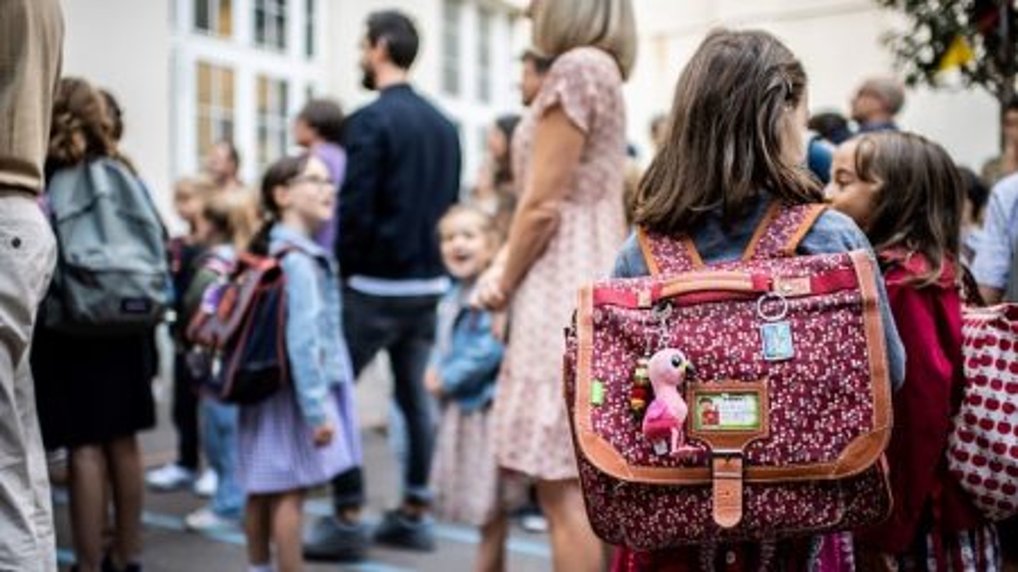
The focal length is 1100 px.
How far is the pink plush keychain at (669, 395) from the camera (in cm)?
184.1
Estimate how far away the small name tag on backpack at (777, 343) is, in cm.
185.4
